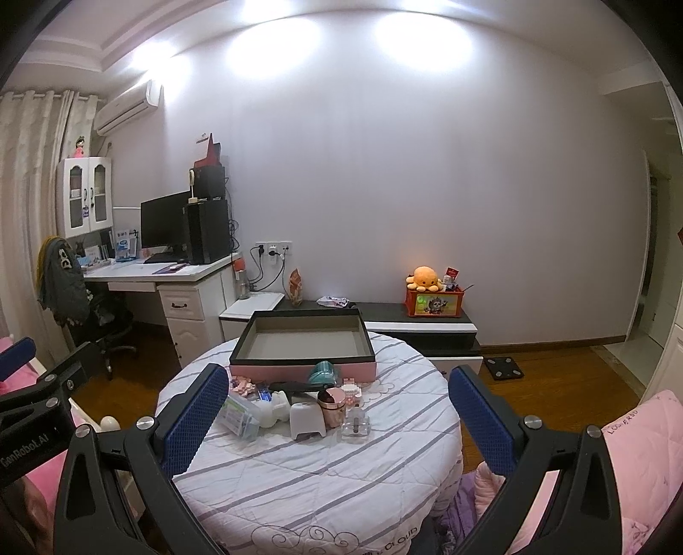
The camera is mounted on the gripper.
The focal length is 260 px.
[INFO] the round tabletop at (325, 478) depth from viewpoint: 0.29 m
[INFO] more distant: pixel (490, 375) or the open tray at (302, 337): pixel (490, 375)
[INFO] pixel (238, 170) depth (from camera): 1.53 m
